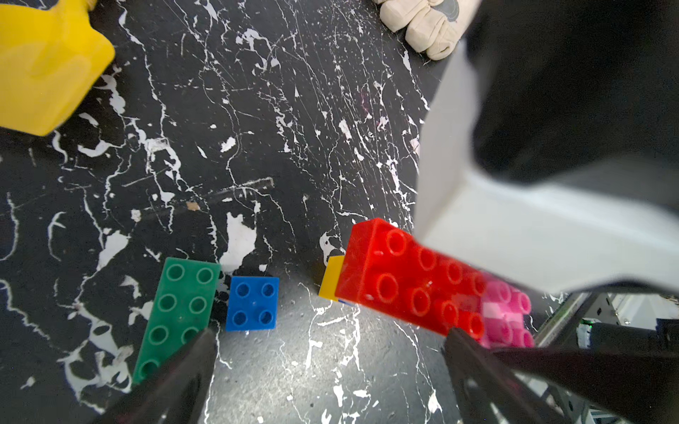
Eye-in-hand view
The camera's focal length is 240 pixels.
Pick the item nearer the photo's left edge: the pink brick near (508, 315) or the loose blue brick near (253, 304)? the loose blue brick
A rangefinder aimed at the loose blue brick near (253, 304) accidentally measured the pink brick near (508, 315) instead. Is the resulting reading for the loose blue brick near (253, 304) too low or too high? too low
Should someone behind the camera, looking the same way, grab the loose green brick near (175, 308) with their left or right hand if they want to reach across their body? right
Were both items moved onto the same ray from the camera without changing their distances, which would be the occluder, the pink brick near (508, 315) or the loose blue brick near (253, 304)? the pink brick
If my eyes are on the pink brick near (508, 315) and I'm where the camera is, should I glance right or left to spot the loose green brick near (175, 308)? left
